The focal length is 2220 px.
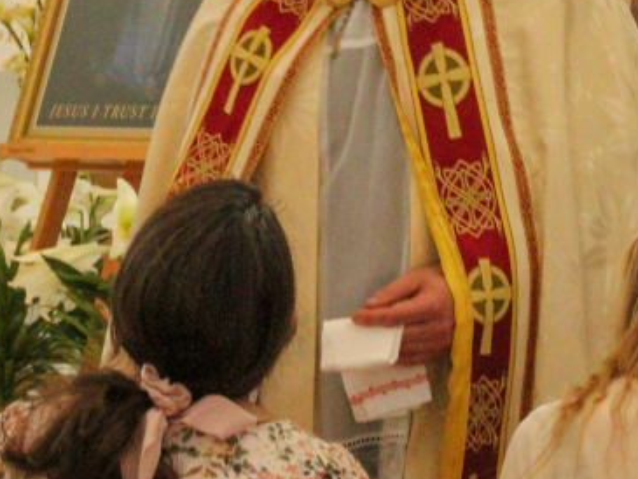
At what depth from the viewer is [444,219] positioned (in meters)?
2.84

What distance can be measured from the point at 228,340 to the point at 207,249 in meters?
0.09

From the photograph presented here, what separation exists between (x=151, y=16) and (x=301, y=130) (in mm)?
1274

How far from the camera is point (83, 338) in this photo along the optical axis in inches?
152

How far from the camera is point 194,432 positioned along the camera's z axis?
203 centimetres

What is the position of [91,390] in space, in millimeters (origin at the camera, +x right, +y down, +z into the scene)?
(-210, 140, 2053)

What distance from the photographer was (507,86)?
9.57 ft

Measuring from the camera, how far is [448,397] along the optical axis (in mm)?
2863

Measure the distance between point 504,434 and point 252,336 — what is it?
2.99 feet

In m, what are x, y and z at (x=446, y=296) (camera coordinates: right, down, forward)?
(0.16, 0.07, 2.81)

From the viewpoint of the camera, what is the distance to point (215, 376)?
6.69ft

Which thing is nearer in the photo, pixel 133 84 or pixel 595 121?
pixel 595 121

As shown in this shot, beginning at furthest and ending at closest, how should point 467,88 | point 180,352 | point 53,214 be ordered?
1. point 53,214
2. point 467,88
3. point 180,352

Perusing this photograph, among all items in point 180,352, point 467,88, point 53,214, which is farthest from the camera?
point 53,214

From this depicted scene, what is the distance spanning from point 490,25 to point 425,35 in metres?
0.09

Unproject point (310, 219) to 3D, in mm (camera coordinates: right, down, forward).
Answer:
(-12, -26, 2910)

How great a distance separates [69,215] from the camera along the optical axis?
4232 mm

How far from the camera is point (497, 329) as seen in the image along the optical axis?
2850 millimetres

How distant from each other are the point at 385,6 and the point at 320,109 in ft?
0.53

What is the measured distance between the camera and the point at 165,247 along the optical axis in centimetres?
201

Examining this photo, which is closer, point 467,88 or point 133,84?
point 467,88

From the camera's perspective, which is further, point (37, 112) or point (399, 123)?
point (37, 112)

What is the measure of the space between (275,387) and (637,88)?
607 millimetres
